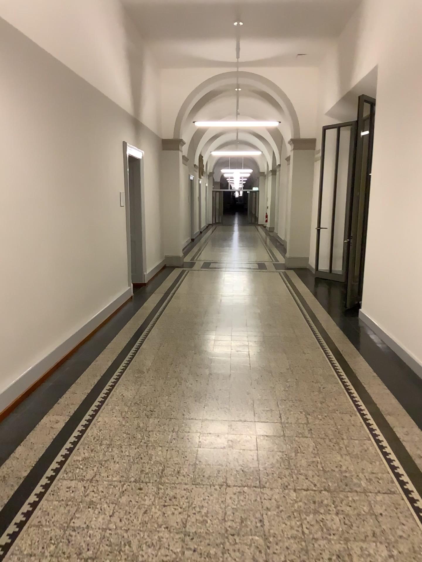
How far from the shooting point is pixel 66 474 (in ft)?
9.30

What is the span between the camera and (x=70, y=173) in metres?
4.88

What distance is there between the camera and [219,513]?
2494 mm

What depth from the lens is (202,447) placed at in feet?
10.4

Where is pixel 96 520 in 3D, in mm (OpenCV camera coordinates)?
(-591, 1281, 2432)

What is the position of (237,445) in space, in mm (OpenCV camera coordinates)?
(187, 1171, 3193)

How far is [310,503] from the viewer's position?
2604 millimetres

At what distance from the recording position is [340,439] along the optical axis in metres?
3.30

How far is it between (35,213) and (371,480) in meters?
3.30

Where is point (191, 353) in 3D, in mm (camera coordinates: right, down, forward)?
(-201, 838, 4969)

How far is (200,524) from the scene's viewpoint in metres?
2.41

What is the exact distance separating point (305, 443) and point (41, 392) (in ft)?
7.53

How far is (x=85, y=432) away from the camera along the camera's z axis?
334cm

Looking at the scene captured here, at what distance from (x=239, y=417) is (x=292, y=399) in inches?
22.5

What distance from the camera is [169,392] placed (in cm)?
405

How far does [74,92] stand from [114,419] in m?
3.45

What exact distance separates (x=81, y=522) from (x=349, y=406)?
233 centimetres

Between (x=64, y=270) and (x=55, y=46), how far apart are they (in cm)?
216
